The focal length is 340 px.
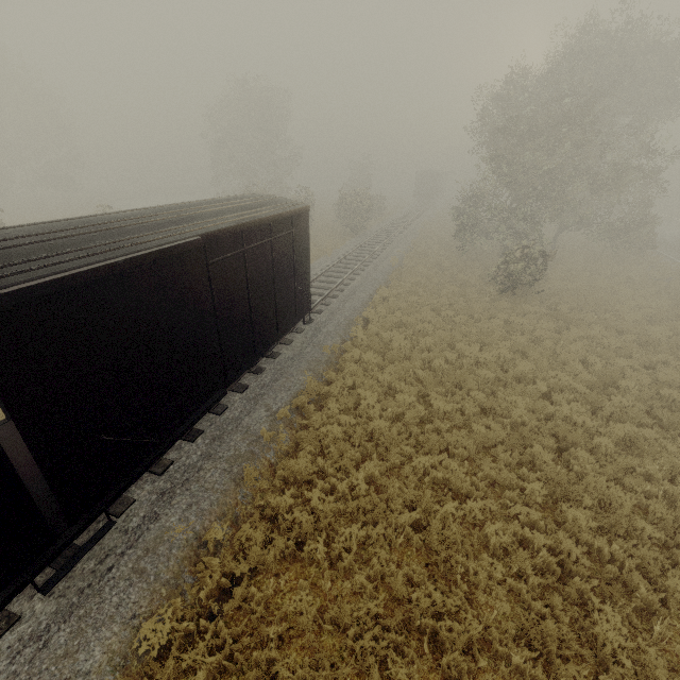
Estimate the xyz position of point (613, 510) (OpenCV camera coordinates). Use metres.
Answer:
(5.74, 3.58, 7.13)

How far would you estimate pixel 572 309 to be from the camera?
57.9ft

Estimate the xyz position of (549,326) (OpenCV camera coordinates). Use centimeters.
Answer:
(940, -59, 1523)

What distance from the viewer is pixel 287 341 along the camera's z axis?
12727 mm

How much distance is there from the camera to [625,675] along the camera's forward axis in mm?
4988

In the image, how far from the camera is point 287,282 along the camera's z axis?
1050 centimetres

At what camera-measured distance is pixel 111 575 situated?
573cm

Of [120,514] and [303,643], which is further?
[120,514]

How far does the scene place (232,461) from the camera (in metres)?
7.93

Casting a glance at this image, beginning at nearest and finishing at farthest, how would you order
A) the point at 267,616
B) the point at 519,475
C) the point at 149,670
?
the point at 149,670
the point at 267,616
the point at 519,475

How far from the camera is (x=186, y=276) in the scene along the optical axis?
252 inches

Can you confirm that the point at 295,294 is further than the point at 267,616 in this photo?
Yes

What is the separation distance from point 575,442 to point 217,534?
353 inches

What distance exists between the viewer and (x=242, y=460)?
7988mm

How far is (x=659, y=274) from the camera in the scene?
22812 millimetres

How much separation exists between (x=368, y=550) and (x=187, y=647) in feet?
10.8

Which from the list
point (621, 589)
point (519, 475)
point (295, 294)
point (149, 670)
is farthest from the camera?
point (295, 294)

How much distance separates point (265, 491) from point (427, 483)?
3739 mm

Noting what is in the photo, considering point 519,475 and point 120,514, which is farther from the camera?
point 519,475

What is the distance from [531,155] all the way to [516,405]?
17196mm
